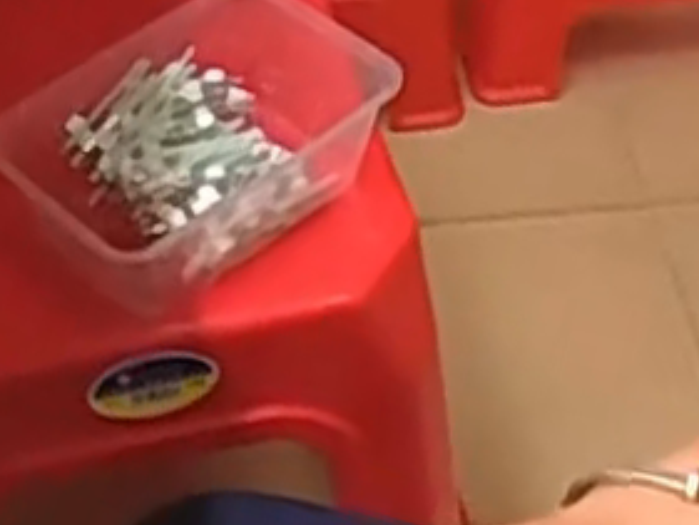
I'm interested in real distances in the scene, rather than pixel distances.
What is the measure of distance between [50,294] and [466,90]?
31.80 inches

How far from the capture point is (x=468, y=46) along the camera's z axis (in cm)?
144.4

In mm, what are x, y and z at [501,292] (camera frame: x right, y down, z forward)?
(126, 24, 1335)

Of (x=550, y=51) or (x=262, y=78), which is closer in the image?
(x=262, y=78)

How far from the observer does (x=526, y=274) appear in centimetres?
134.1

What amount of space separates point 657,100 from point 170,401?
0.797m

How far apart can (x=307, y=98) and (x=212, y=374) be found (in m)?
0.140

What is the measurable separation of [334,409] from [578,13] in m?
0.807

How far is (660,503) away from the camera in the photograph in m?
0.336

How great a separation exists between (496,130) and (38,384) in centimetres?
75.1

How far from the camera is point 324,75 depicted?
729 millimetres

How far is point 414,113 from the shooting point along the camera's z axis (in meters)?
1.446

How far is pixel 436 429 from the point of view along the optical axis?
0.763 metres

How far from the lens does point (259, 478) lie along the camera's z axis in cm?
80.9

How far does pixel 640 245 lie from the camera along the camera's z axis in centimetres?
136.2

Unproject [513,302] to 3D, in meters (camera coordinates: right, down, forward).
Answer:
(0.136, 0.032, 1.332)

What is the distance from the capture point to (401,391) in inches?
29.16

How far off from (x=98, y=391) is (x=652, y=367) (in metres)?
0.730

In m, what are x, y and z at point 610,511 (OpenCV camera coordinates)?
(0.054, 0.052, 0.338)

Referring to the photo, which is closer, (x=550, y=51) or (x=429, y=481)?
(x=429, y=481)
